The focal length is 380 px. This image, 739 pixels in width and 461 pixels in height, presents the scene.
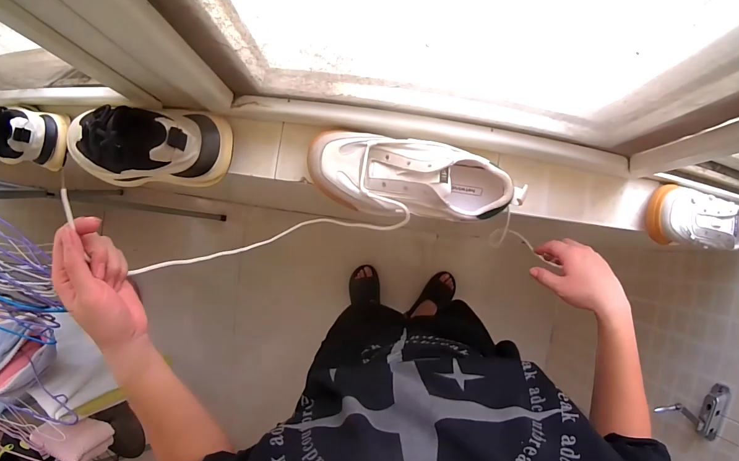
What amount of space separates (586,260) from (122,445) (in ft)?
4.617

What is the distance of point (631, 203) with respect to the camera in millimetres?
502

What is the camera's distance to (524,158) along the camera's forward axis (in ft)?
1.675

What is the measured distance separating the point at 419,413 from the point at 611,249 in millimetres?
1087

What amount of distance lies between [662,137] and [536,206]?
21.2 centimetres

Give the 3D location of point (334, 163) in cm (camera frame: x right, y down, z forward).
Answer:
(-4.2, -8.0, 45.2)

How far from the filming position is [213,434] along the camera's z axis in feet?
1.279

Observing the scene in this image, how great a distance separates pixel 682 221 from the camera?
436mm

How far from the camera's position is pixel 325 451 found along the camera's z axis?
0.985 ft

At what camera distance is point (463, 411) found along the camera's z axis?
32.3 cm

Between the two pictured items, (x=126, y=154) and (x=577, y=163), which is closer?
(x=126, y=154)

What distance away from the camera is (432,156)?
42.5 centimetres

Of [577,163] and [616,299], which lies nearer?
[616,299]

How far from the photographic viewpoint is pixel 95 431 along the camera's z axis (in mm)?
649

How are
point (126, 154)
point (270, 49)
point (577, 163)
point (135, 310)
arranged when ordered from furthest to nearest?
point (577, 163) → point (126, 154) → point (270, 49) → point (135, 310)

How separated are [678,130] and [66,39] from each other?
66.4 centimetres

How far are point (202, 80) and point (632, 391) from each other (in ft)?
2.154

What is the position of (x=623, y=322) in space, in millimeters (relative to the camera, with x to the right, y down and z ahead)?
(315, 123, 392)

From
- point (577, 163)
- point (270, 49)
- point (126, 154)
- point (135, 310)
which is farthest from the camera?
point (577, 163)

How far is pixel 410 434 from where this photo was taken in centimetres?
31.1

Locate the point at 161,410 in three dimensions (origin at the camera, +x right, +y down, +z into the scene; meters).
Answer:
(-0.192, 0.174, 0.291)

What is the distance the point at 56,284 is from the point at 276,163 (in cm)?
33.2

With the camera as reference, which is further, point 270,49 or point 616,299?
point 616,299
